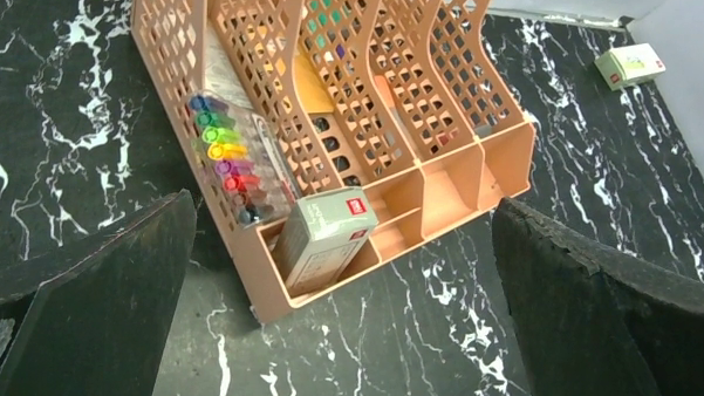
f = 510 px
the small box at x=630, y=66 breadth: 6.1 cm.
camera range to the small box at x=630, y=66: 77.5 cm.
